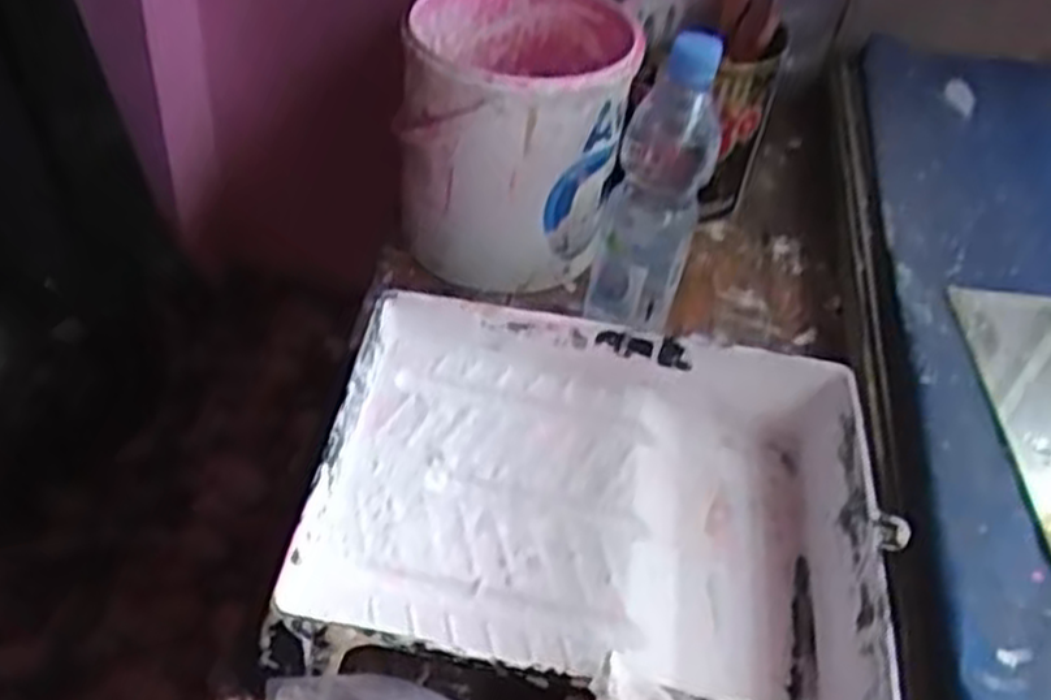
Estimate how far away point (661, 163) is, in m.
0.72
